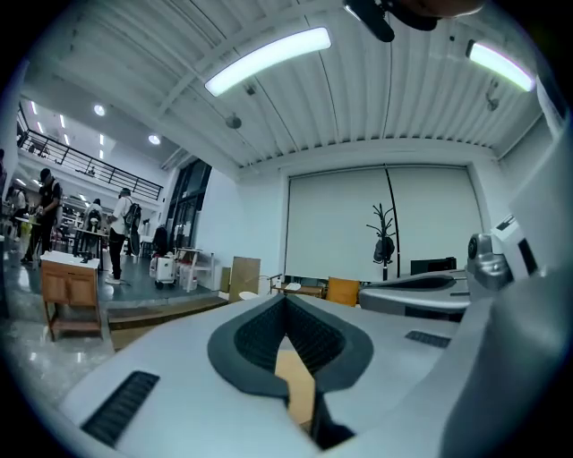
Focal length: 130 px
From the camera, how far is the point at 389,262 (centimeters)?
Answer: I'd say 137.0 centimeters.
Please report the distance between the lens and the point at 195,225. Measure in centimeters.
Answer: The depth is 380.2 centimeters.
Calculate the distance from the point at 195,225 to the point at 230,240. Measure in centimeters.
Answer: Roughly 208.5 centimeters.
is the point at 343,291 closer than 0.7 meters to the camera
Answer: No
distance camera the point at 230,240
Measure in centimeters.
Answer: I'd say 262.0 centimeters.
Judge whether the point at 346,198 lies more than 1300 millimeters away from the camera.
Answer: Yes
